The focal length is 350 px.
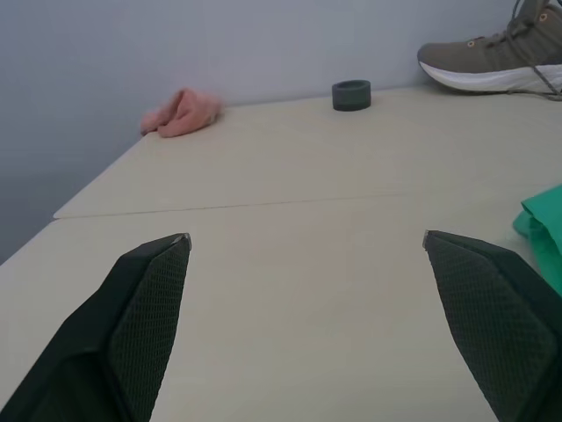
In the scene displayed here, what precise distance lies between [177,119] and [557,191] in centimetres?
54.9

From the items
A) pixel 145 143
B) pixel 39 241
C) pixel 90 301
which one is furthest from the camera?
pixel 145 143

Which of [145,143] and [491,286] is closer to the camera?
[491,286]

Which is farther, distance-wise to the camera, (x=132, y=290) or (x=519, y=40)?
(x=519, y=40)

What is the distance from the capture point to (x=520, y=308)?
2.51 inches

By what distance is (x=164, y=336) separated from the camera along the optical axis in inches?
3.12

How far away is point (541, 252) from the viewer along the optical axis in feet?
0.678

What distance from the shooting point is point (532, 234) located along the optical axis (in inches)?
8.34

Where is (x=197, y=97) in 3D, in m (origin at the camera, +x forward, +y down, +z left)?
(0.604, -0.202, 0.147)

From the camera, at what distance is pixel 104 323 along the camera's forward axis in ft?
0.196

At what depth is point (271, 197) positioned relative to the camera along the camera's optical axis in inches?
14.58

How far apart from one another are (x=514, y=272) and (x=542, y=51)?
0.559 metres

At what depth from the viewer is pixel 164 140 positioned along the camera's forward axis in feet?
1.996

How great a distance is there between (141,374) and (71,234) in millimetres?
368

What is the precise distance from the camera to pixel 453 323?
88 millimetres

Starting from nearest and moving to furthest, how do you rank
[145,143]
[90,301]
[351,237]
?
[90,301] → [351,237] → [145,143]

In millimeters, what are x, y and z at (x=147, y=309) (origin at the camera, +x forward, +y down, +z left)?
(71, 20, 27)

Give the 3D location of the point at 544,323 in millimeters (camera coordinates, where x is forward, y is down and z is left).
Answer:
(59, 19, -45)

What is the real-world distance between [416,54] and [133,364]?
2.275ft

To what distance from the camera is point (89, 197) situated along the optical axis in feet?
1.484

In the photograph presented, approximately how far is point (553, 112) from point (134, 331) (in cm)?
56.1

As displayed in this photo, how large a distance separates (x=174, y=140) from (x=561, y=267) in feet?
1.820

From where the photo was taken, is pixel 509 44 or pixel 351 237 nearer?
pixel 351 237
